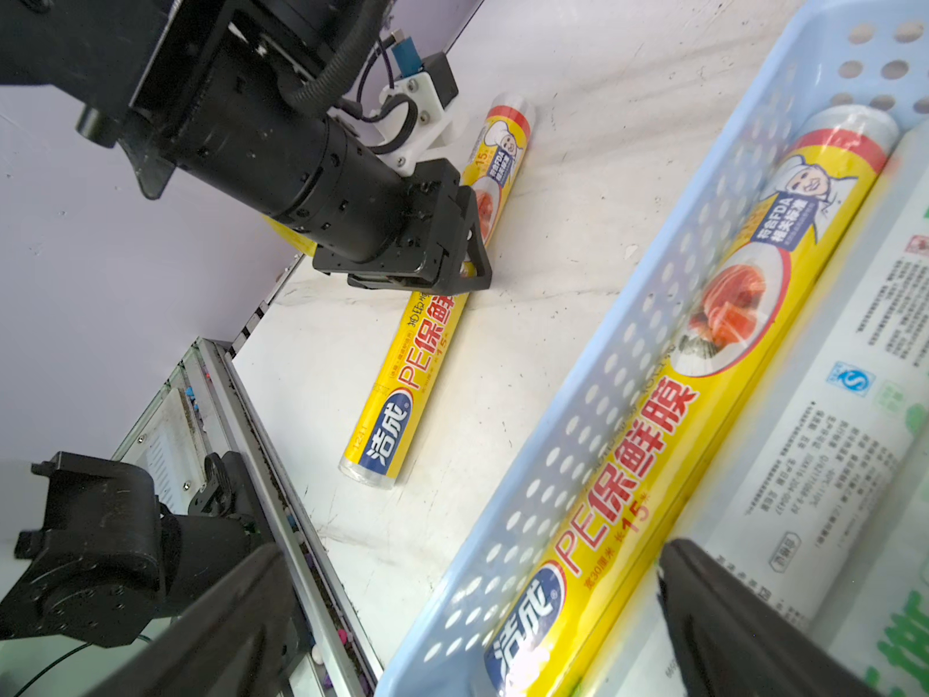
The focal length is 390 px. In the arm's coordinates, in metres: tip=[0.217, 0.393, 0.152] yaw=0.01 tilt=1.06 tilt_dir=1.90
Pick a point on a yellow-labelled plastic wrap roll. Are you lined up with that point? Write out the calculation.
Yellow-labelled plastic wrap roll: pixel (611, 535)
Going straight down, the gripper lands at: (581, 571)
Gap right in the image ≈ 0.014 m
Gap up in the image ≈ 0.013 m
Image right, in the arm's axes = (cos(yaw), sin(yaw)) = (cos(0.01), sin(0.01)) = (1.000, 0.010)
Image up, in the arm's axes = (-sin(yaw), cos(yaw)) = (-0.010, 1.000)
Move = gap right · image right + gap up · image up = 0.014 · (1.000, 0.010) + 0.013 · (-0.010, 1.000) = (0.014, 0.013) m
New position = tip + move = (0.217, 0.393) + (0.014, 0.013) = (0.231, 0.406) m
Distance to move = √(0.014² + 0.013²) = 0.019 m
Lined up (within 0.02 m)? 0.019 < 0.02, so yes
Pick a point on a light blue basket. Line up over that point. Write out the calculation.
Light blue basket: pixel (917, 59)
Going straight down, the gripper lands at: (581, 571)
Gap right in the image ≈ 0.170 m
Gap up in the image ≈ 0.172 m
Image right, in the arm's axes = (cos(yaw), sin(yaw)) = (cos(0.01), sin(0.01)) = (1.000, 0.010)
Image up, in the arm's axes = (-sin(yaw), cos(yaw)) = (-0.010, 1.000)
Move = gap right · image right + gap up · image up = 0.170 · (1.000, 0.010) + 0.172 · (-0.010, 1.000) = (0.168, 0.174) m
New position = tip + move = (0.217, 0.393) + (0.168, 0.174) = (0.385, 0.567) m
Distance to move = √(0.168² + 0.174²) = 0.242 m
Already lined up (within 0.02 m)? 0.242 ≥ 0.02, so no
